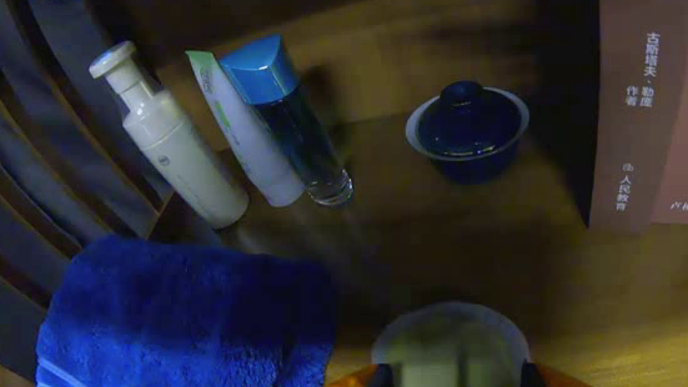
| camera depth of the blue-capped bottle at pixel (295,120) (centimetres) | 25 |
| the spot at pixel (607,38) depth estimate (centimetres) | 11 |
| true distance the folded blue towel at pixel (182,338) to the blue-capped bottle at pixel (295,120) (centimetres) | 15 |
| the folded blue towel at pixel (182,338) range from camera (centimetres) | 18 |
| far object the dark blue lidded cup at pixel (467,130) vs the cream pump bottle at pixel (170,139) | cream pump bottle |
